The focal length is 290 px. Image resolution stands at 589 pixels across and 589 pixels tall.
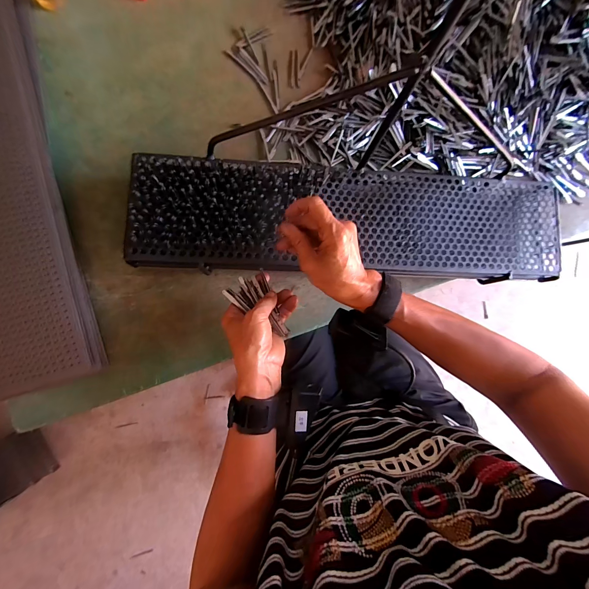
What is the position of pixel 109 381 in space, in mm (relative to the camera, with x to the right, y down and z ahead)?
(-255, 120, 405)

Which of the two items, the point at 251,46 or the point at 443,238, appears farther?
the point at 251,46

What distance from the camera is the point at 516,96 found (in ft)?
1.456

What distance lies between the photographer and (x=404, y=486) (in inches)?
9.81

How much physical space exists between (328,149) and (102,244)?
0.373 metres

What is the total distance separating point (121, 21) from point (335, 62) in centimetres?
34.6

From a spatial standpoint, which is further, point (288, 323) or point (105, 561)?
point (105, 561)

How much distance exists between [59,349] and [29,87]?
1.227ft

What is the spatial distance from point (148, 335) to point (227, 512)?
250mm

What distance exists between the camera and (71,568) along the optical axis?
0.844 m

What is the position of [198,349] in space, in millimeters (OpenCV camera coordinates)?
(-138, 79, 423)

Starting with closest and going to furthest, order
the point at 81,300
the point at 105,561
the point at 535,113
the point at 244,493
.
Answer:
the point at 244,493 → the point at 81,300 → the point at 535,113 → the point at 105,561

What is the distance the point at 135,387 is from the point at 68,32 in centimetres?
54.8

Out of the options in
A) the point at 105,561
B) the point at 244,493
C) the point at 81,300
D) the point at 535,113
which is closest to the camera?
the point at 244,493

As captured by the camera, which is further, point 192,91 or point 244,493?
point 192,91

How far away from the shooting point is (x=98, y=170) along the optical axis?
437 millimetres

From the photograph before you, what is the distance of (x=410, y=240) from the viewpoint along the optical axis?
16.19 inches

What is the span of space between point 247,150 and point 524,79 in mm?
427

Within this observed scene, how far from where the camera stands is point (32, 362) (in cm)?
37.4

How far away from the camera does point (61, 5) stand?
44.6 centimetres

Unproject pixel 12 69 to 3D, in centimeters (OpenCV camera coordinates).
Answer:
(-39.2, -31.3, 40.8)

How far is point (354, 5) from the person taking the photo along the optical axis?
467 millimetres

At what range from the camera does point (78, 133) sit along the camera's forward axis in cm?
43.6
